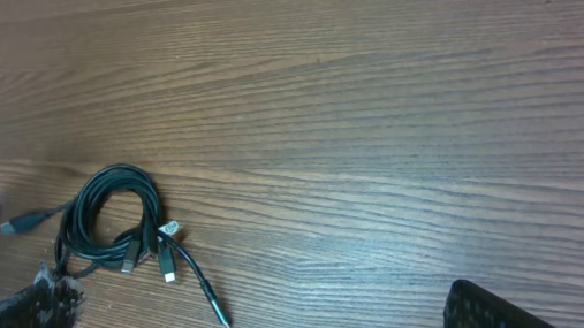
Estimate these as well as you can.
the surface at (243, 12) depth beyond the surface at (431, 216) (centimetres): 11.6
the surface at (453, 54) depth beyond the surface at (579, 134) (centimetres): 4.5
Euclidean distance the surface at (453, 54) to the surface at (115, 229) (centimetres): 35.0
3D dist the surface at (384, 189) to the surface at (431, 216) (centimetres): 4.1
